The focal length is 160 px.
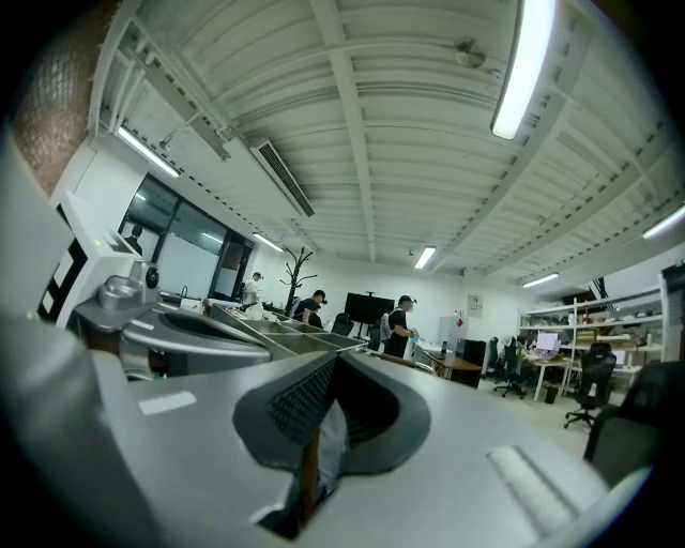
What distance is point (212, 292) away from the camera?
382.9 cm

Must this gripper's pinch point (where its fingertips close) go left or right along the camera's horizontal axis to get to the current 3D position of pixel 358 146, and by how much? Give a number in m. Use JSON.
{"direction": "right", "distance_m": 0.183}

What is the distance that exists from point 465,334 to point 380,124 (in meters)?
4.202

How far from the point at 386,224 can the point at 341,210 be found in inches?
36.90

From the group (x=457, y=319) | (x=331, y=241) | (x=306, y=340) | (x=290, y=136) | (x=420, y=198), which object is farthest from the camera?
(x=331, y=241)

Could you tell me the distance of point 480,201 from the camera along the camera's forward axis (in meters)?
1.903

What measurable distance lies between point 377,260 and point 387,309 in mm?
1574

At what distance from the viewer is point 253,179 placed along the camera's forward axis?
6.975 ft

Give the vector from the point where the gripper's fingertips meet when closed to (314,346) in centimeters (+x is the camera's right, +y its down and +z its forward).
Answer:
(-11.4, 27.8, 55.5)

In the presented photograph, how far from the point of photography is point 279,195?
2413 mm

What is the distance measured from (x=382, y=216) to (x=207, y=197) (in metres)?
4.079

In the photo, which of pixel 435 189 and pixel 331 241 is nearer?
pixel 435 189

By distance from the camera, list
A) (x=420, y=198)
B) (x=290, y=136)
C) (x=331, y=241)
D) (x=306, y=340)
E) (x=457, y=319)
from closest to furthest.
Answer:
(x=306, y=340) < (x=290, y=136) < (x=420, y=198) < (x=457, y=319) < (x=331, y=241)

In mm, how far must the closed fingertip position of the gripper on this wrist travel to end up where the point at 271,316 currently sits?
934

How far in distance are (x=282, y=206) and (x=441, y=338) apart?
4.522 meters

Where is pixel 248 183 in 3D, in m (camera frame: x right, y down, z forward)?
(-1.519, -1.418, 2.244)

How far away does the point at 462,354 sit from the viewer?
2317 millimetres

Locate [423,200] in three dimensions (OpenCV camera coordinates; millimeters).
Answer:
(1280, -1099, 2279)

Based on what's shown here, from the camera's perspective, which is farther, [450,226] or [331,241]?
[331,241]

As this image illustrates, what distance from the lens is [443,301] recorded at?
12.529 feet

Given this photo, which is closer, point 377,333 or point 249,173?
point 249,173

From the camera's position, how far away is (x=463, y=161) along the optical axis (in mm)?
1451

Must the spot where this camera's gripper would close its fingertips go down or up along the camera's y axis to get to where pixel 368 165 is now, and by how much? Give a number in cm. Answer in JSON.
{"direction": "up", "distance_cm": 145.9}

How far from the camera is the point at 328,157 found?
1.923 m

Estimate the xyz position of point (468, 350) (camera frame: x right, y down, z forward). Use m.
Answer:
(2.269, 1.443, 2.299)

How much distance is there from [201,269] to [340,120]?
4683mm

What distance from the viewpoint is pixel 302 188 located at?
2614 mm
